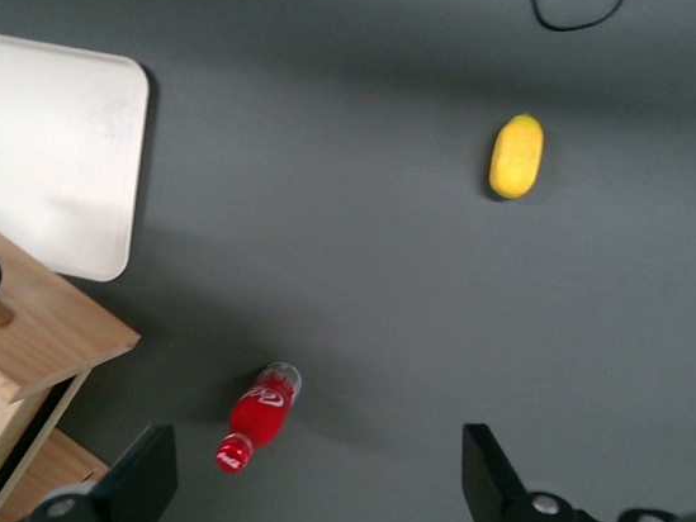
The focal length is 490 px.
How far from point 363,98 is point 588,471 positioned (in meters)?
0.523

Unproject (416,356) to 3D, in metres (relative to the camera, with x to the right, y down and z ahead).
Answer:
(0.082, 0.115, 0.588)

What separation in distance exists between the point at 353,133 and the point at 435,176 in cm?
10.7

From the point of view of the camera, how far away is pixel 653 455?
1.910 ft

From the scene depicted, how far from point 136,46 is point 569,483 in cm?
73.9

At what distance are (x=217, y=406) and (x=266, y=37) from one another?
0.450 m

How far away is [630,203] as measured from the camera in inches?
21.64

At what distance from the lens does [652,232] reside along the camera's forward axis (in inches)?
21.72

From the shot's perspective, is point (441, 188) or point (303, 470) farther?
point (303, 470)

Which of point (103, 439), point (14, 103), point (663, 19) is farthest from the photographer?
point (103, 439)

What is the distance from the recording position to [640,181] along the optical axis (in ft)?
1.792

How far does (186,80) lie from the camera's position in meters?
0.569

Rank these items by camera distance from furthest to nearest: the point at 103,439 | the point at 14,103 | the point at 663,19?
the point at 103,439
the point at 14,103
the point at 663,19

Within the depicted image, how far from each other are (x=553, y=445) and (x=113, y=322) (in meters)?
0.514

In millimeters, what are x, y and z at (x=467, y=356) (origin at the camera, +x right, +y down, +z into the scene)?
(142, 115, 584)

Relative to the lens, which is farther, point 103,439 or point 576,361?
point 103,439

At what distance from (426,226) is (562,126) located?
0.186 meters

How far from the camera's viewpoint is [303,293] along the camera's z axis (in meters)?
0.590

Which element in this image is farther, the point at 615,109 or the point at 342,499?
the point at 342,499

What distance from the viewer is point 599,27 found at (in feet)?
1.740

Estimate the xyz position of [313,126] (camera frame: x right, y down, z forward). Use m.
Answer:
(-0.040, -0.156, 0.565)

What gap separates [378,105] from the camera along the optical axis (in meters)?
0.557

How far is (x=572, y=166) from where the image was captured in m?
0.549
